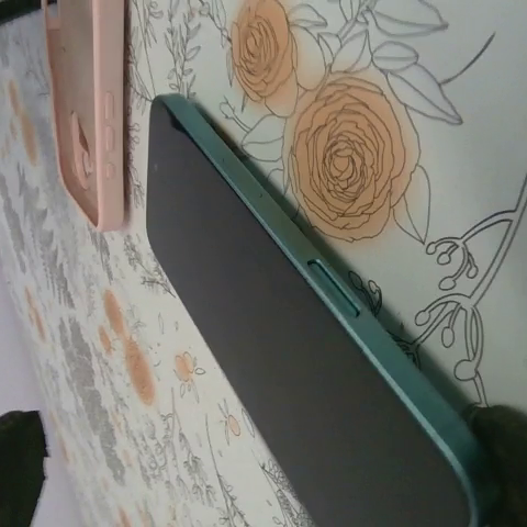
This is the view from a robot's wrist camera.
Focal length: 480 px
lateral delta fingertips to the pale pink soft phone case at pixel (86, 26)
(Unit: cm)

7.1 centimeters left

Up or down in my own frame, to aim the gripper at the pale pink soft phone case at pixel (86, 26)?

up

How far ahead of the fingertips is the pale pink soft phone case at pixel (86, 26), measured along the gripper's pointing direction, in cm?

14.6 centimeters

